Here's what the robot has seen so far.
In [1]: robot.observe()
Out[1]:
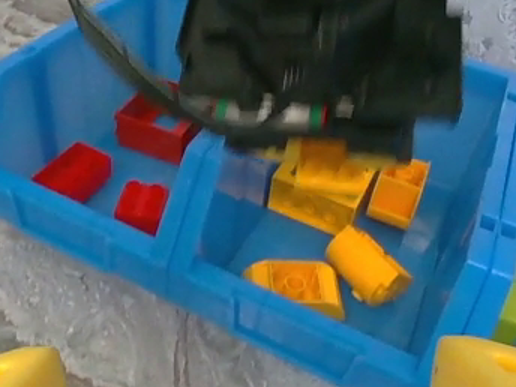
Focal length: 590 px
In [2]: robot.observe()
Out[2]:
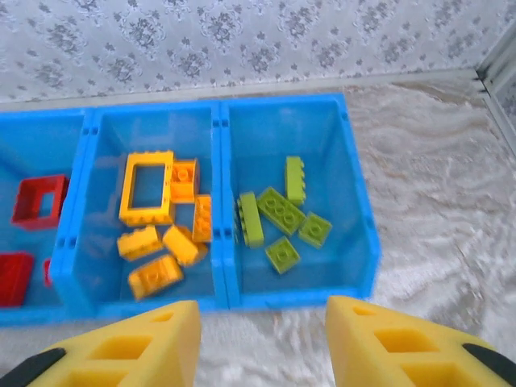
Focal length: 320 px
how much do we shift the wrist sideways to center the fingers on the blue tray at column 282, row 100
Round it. Right: 3 cm
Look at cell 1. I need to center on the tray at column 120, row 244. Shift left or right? Left
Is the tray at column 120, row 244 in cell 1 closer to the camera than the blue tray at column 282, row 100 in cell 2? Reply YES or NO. YES
